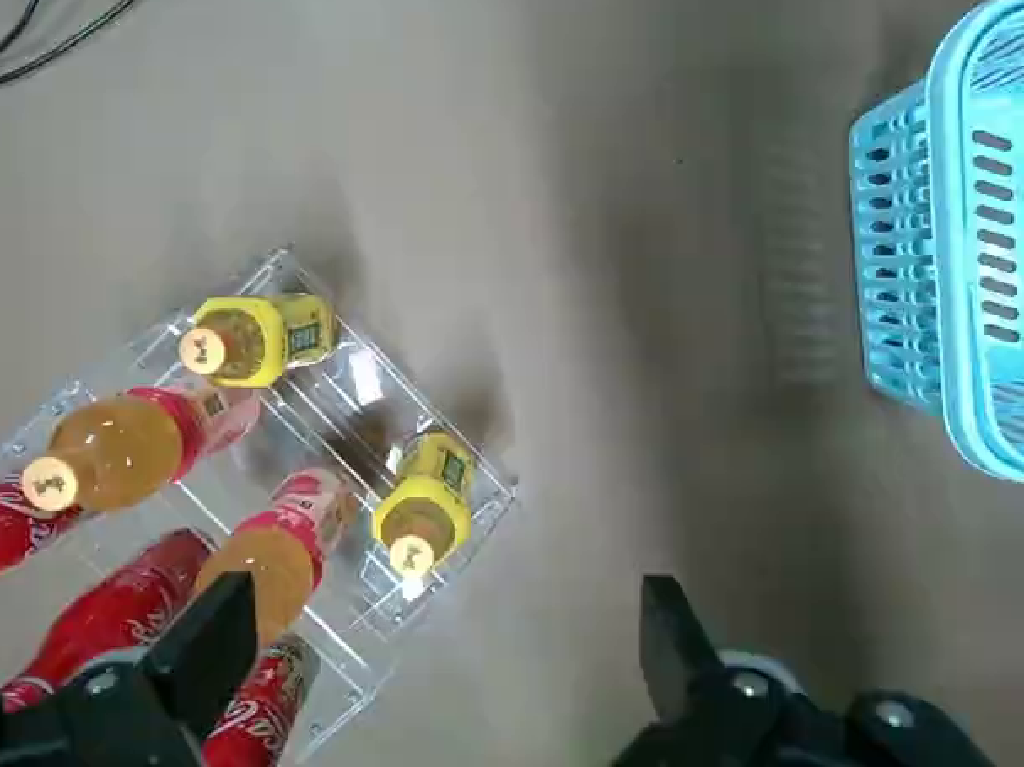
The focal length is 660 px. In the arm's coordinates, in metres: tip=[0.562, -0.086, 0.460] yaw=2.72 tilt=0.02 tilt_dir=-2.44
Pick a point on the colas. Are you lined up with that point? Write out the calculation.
Colas: at (112, 606)
Going straight down, the gripper lands at: (483, 371)
Error right in the image ≈ -0.208 m
Error up in the image ≈ -0.105 m
Image right, in the arm's axes = (cos(yaw), sin(yaw)) = (cos(2.72), sin(2.72)) = (-0.912, 0.409)
Image up, in the arm's axes = (-sin(yaw), cos(yaw)) = (-0.409, -0.912)
Move = error right × image right + error up × image up = -0.208 × (-0.912, 0.409) + (-0.105) × (-0.409, -0.912) = (0.233, 0.011) m
New position = tip + move = (0.562, -0.086) + (0.233, 0.011) = (0.795, -0.075) m
Length of the move = √(0.233² + 0.011²) = 0.233 m
Lined up (within 0.02 m)? 0.233 ≥ 0.02, so no
